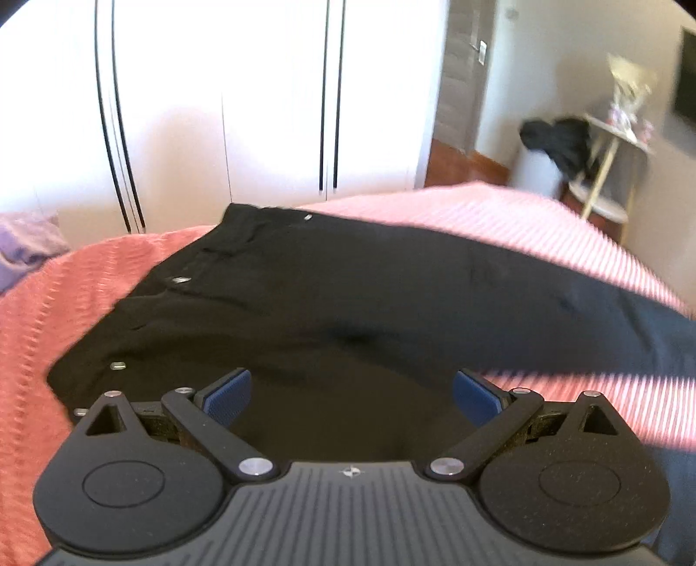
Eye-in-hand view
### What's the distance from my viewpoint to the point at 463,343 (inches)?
11.7 in

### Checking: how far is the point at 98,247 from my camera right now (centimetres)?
39.5 cm

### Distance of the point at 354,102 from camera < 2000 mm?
Yes

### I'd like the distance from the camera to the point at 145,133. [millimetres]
913 mm

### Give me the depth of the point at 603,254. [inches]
20.2 in

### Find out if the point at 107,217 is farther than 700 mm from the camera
Yes

